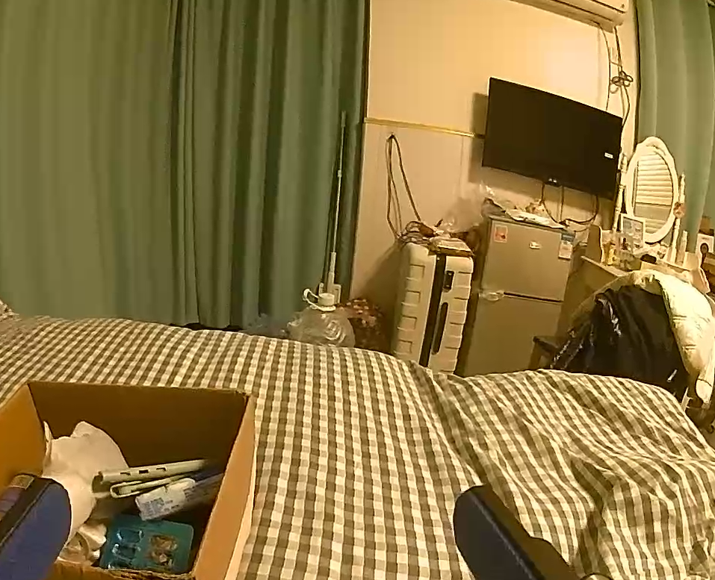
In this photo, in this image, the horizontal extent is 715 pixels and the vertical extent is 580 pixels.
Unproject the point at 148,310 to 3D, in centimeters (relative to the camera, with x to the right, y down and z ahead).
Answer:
(-97.1, 8.1, 200.2)

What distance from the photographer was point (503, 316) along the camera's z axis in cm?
188.6

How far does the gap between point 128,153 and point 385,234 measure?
48.28 inches

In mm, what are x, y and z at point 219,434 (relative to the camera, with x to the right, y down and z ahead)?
(-115, 122, 364)

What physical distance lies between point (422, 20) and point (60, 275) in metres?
1.947

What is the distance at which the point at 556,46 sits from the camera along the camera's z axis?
195.5 cm

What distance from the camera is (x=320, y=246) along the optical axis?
2.306 meters

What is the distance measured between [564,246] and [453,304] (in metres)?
0.567

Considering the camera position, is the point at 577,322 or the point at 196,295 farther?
the point at 196,295

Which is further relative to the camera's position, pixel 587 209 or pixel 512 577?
pixel 587 209

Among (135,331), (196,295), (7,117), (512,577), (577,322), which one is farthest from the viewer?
(196,295)

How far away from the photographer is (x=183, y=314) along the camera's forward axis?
2.334m

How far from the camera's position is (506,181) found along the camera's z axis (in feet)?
6.945

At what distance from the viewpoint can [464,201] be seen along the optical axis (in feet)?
7.059

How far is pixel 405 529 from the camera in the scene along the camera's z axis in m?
0.372

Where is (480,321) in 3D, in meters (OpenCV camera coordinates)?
(0.519, 0.119, 1.890)

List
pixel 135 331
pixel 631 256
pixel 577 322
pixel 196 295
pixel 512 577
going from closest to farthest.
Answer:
pixel 512 577 → pixel 135 331 → pixel 577 322 → pixel 631 256 → pixel 196 295

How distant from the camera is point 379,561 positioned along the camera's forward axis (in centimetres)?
33.1

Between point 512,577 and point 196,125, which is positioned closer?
point 512,577

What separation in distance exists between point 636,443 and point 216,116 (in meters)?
2.204

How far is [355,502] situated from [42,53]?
4.669 ft

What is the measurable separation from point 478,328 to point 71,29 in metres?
1.892

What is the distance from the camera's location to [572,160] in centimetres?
203.7
